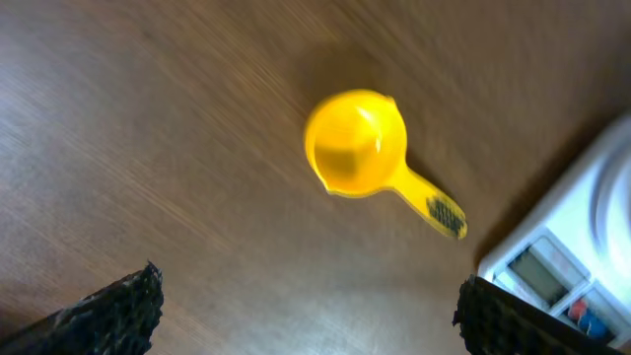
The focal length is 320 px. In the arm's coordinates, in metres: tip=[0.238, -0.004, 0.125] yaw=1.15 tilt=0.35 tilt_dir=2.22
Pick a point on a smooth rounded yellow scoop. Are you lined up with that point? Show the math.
Smooth rounded yellow scoop: at (356, 136)
Where the gripper would land: (280, 197)
Offset right in the image ≈ 0.052 m
Offset up in the image ≈ 0.043 m
Image right, in the arm's axes = (cos(yaw), sin(yaw)) = (cos(1.15), sin(1.15)) = (0.408, 0.913)
Image up, in the arm's axes = (-sin(yaw), cos(yaw)) = (-0.913, 0.408)
Move = offset right * image right + offset up * image up = 0.052 * (0.408, 0.913) + 0.043 * (-0.913, 0.408) = (-0.018, 0.065) m
Goal = tip + move = (0.238, -0.004) + (-0.018, 0.065) = (0.220, 0.061) m
Length of the move = sqrt((-0.018)^2 + 0.065^2) = 0.067 m
Lined up (within 0.02 m)? 0.067 >= 0.02, so no
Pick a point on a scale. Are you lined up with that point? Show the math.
Scale: at (559, 262)
Where the gripper would land: (280, 197)
Offset right in the image ≈ 0.220 m
Offset up in the image ≈ -0.055 m
Image right, in the arm's axes = (cos(yaw), sin(yaw)) = (cos(1.15), sin(1.15)) = (0.408, 0.913)
Image up, in the arm's axes = (-sin(yaw), cos(yaw)) = (-0.913, 0.408)
Move = offset right * image right + offset up * image up = 0.220 * (0.408, 0.913) + (-0.055) * (-0.913, 0.408) = (0.140, 0.178) m
Goal = tip + move = (0.238, -0.004) + (0.140, 0.178) = (0.378, 0.174) m
Length of the move = sqrt(0.140^2 + 0.178^2) = 0.226 m
Lined up (within 0.02 m)? 0.226 >= 0.02, so no
